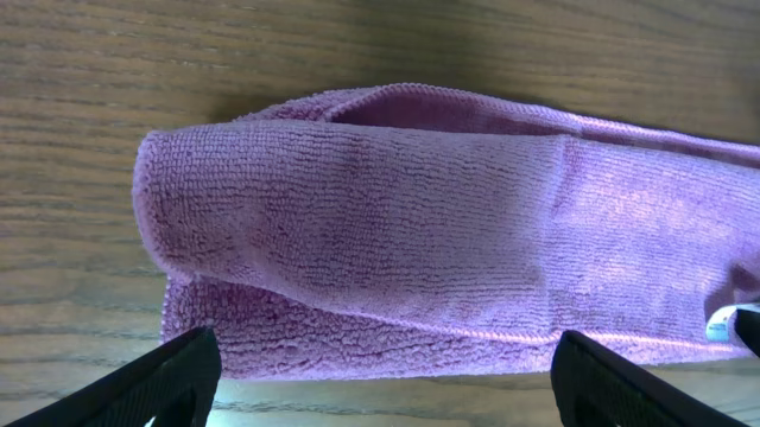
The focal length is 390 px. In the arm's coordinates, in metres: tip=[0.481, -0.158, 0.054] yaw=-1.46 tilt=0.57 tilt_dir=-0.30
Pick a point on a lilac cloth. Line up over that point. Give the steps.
Lilac cloth: at (397, 227)
Going straight down, the gripper lands at: (351, 319)
Error right in the image ≈ 0.014 m
Error up in the image ≈ 0.032 m
Image right, in the arm's axes = (cos(yaw), sin(yaw)) = (cos(-1.46), sin(-1.46)) = (0.111, -0.994)
Image up, in the arm's axes = (-sin(yaw), cos(yaw)) = (0.994, 0.111)
Move = error right × image right + error up × image up = 0.014 × (0.111, -0.994) + 0.032 × (0.994, 0.111) = (0.033, -0.010) m
Goal = tip + move = (0.481, -0.158) + (0.033, -0.010) = (0.514, -0.168) m
Distance to move = √(0.033² + (-0.010)²) = 0.034 m
Already lined up (within 0.02 m)? 0.034 ≥ 0.02, so no
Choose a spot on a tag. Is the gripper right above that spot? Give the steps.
Tag: at (716, 330)
Going straight down, the gripper lands at: (351, 319)
Error right in the image ≈ 0.179 m
Error up in the image ≈ -0.015 m
Image right, in the arm's axes = (cos(yaw), sin(yaw)) = (cos(-1.46), sin(-1.46)) = (0.111, -0.994)
Image up, in the arm's axes = (-sin(yaw), cos(yaw)) = (0.994, 0.111)
Move = error right × image right + error up × image up = 0.179 × (0.111, -0.994) + (-0.015) × (0.994, 0.111) = (0.005, -0.180) m
Goal = tip + move = (0.481, -0.158) + (0.005, -0.180) = (0.486, -0.338) m
Distance to move = √(0.005² + (-0.180)²) = 0.180 m
Lined up (within 0.02 m)? 0.180 ≥ 0.02, so no
